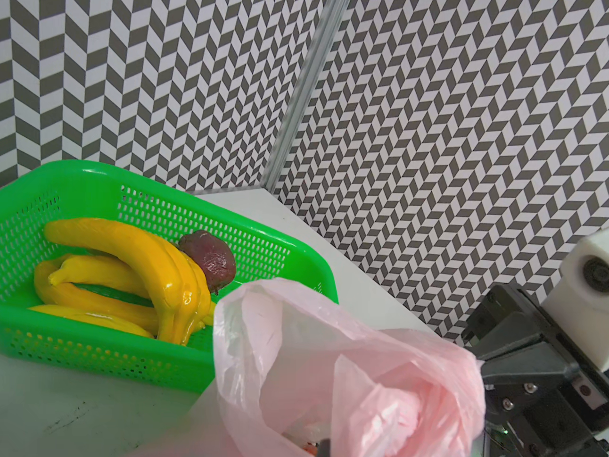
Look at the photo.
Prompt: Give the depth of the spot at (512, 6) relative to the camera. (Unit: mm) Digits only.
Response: 601

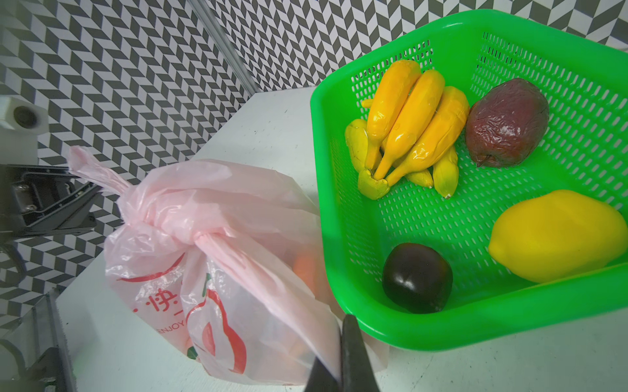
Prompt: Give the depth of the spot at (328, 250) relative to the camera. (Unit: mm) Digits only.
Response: 170

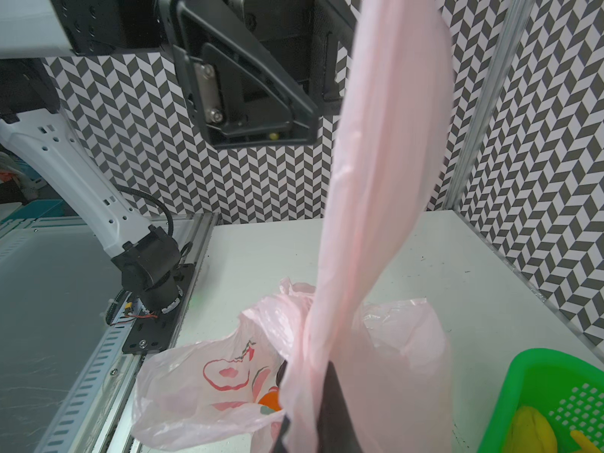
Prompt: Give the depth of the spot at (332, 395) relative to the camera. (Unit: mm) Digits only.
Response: 69

